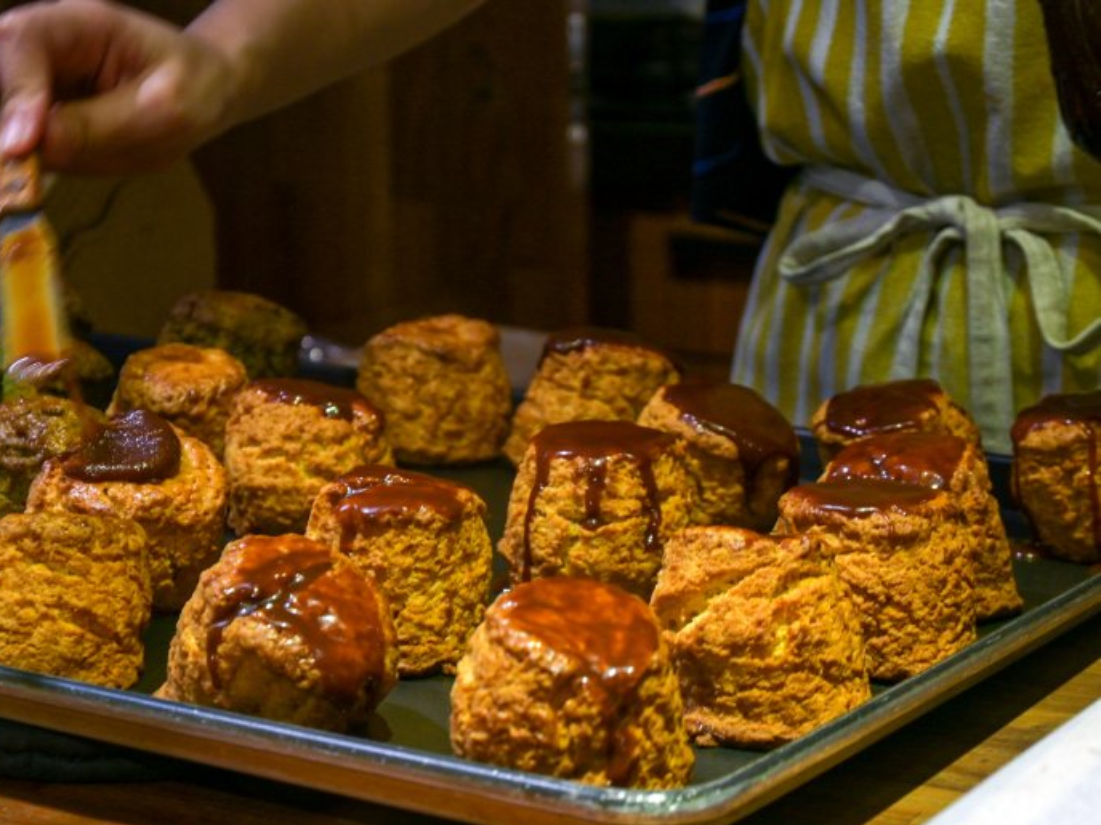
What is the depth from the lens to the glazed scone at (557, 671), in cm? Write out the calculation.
Edge pixels: (450, 695), (682, 695)
Actual size parallel to the image plane ≈ 20.6 cm
Apparent size = 682 − 450 = 232 px
Focal length ≈ 1850 px
Distance from the camera = focal length × actual size ÷ apparent size = 1850 × 20.6 ÷ 232 = 164.3 cm
